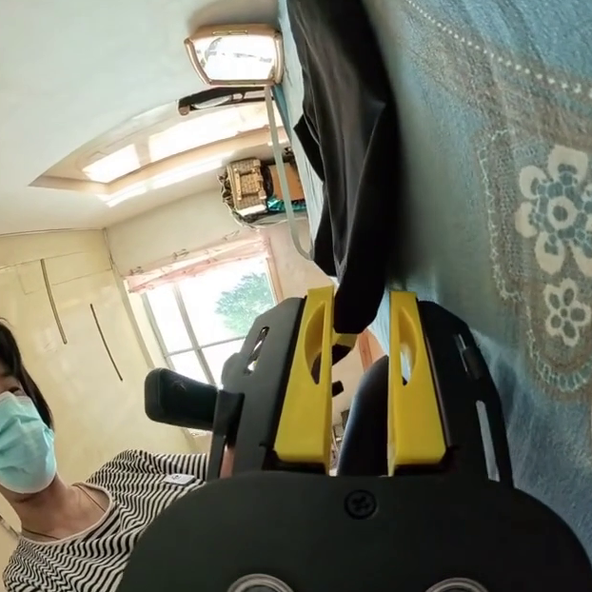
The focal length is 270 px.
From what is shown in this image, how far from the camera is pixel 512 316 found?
0.074 m

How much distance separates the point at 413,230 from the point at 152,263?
3.754 metres

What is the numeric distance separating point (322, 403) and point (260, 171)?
2529 millimetres

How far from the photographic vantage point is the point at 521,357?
7.1cm

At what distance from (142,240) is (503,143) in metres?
3.876

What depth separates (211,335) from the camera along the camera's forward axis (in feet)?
12.736

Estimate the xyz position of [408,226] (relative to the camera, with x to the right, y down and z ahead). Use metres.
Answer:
(0.069, -0.044, 0.154)

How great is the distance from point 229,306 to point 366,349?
1936 millimetres

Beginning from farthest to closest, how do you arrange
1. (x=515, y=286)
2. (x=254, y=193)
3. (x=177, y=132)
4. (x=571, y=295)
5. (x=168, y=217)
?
(x=168, y=217) → (x=254, y=193) → (x=177, y=132) → (x=515, y=286) → (x=571, y=295)

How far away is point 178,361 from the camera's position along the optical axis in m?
4.051

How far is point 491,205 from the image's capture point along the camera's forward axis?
75 millimetres

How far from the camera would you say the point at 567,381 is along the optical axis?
0.160 ft

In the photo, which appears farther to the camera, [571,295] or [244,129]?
[244,129]

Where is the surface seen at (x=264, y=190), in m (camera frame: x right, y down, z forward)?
(-0.313, -0.928, 2.311)

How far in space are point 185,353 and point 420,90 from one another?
440.7cm

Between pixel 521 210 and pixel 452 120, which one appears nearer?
pixel 521 210

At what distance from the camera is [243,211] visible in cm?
244.6

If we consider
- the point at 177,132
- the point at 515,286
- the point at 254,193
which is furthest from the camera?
the point at 254,193

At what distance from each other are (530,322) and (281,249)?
3207mm

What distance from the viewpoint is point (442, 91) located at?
8.3 centimetres

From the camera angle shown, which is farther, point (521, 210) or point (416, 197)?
point (416, 197)

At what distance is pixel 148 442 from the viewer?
10.384 feet

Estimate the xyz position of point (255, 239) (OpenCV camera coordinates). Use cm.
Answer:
(-49.4, -66.4, 316.5)
